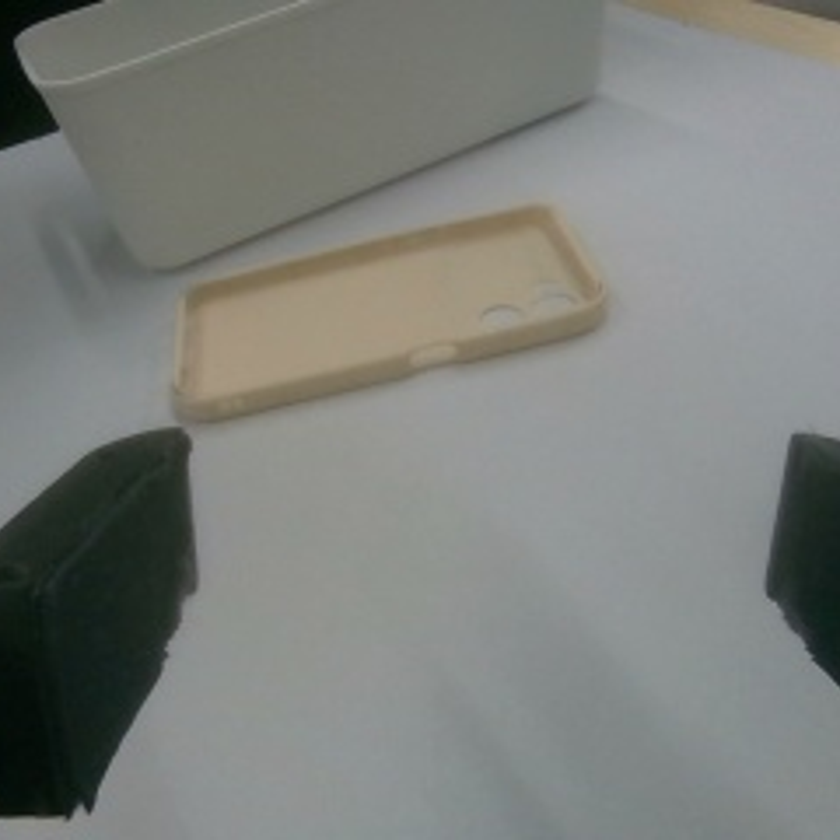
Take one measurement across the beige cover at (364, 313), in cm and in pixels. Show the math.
Real size: about 16.8 cm
Edge pixels: (175, 359), (587, 261)
Size in pixels = sqrt((587 - 175)^2 + (359 - 261)^2) = 423 px
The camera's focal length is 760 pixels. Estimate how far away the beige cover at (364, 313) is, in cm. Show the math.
Depth = focal length * real size / size in pixels = 760 * 16.8 / 423 = 30.2 cm
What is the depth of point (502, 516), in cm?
23.2
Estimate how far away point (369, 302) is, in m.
0.313
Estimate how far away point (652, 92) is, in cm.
40.7
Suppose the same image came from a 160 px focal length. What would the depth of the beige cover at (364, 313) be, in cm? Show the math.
Depth = focal length * real size / size in pixels = 160 * 16.8 / 423 = 6.4 cm
